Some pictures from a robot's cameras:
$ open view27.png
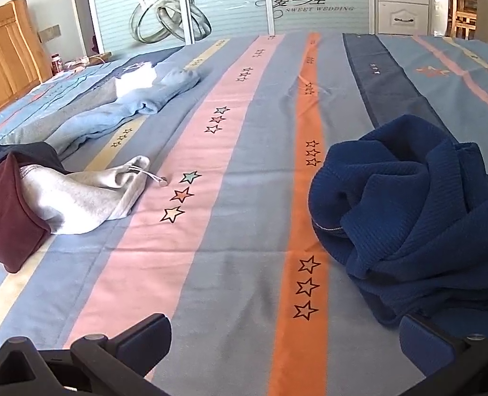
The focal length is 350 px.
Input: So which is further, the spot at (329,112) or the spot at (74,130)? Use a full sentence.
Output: Between the spot at (329,112) and the spot at (74,130), the one lying at greater depth is the spot at (74,130).
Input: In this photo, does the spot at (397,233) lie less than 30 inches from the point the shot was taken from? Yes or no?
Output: yes
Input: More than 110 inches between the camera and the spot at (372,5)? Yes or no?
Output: no
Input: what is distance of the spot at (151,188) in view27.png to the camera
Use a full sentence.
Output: Looking through the camera, the spot at (151,188) in view27.png is about 22 inches away.
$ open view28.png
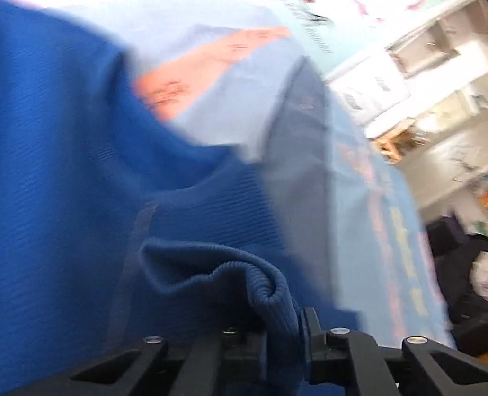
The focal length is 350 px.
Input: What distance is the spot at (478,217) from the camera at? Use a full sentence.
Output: The range from the camera to the spot at (478,217) is 81 inches.
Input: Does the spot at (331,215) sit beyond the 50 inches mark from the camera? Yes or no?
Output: no
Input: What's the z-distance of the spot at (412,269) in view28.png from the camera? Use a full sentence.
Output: From where the picture was taken, the spot at (412,269) in view28.png is about 30 inches away.
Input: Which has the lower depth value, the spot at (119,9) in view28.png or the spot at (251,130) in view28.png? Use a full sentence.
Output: Checking the spot at (119,9) in view28.png against the spot at (251,130) in view28.png, the one with less depth is the spot at (119,9) in view28.png.
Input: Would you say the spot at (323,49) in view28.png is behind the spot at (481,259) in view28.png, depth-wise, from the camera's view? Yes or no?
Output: yes
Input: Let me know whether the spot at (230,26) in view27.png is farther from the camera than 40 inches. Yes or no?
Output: yes
